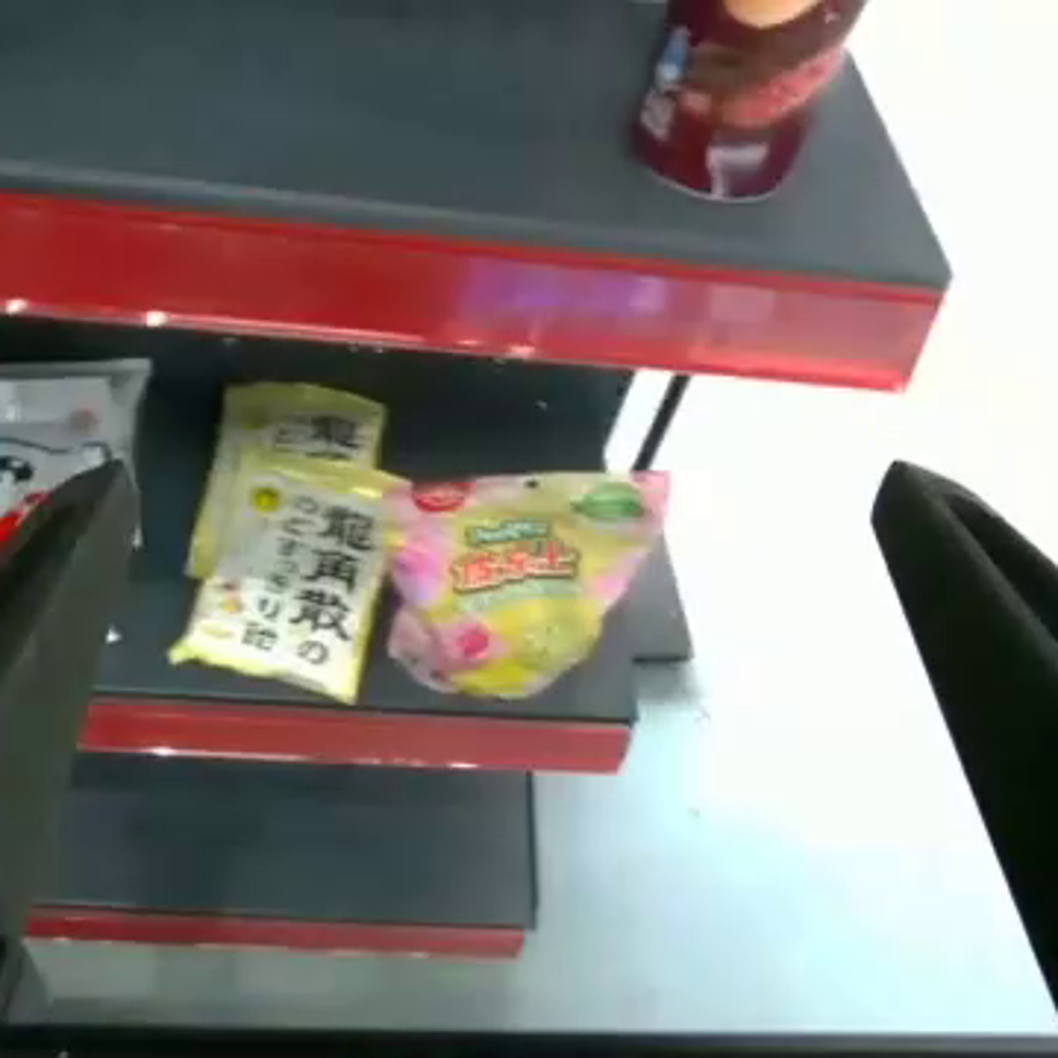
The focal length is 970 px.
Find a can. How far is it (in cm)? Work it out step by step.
Position in the image: (753, 54)
Edges: (657, 63), (810, 106)
Span in the image = √((810 - 657)² + (106 - 63)²) = 159 px
True span ≈ 5.5 cm
Distance from the camera = focal length × true span / span in the image = 970 × 5.5 / 159 = 33.6 cm
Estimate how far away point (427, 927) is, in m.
1.015
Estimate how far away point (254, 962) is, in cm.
104.3
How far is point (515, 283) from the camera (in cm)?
34.3
